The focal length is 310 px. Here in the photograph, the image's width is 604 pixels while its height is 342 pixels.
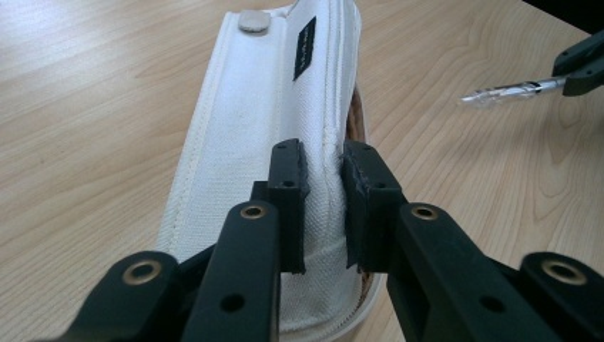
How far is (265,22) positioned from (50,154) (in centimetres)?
18.1

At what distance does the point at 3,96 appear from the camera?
19.9cm

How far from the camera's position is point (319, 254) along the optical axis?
3.91 inches

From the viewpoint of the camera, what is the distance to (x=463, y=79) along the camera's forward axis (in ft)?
0.990

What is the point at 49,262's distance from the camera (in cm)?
15.2

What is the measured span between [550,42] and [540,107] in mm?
146

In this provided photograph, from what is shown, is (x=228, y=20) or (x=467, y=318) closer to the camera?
(x=467, y=318)

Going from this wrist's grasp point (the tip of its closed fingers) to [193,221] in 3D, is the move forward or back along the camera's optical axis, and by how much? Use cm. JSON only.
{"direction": "forward", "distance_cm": 5.6}

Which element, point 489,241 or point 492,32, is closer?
point 489,241

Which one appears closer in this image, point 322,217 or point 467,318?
point 467,318

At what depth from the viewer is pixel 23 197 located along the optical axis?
0.547 feet

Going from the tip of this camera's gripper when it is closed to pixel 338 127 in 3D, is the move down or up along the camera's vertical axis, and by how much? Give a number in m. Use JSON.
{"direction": "up", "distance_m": 0.020}

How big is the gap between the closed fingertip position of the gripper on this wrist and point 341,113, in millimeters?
34

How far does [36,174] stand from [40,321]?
0.270 feet

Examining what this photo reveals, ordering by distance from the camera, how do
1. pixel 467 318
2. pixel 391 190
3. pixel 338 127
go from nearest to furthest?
pixel 467 318, pixel 391 190, pixel 338 127

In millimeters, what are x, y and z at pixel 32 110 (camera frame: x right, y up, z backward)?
(-173, 39, -197)

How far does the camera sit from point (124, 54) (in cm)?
23.8

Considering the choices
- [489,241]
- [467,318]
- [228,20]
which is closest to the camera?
[467,318]

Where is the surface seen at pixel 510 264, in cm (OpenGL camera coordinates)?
(13.4, -6.0, -19.8)

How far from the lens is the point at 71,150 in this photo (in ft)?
0.612

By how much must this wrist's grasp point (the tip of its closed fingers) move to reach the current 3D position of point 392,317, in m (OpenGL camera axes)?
(0.039, -0.077, -0.055)

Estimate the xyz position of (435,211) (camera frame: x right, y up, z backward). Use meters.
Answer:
(0.033, -0.010, -0.077)

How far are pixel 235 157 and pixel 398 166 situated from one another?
117 millimetres

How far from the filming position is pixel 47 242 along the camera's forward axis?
0.515 feet

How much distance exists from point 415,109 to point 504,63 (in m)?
0.154

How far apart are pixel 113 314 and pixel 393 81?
276mm

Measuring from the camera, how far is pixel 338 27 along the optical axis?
16.6 cm
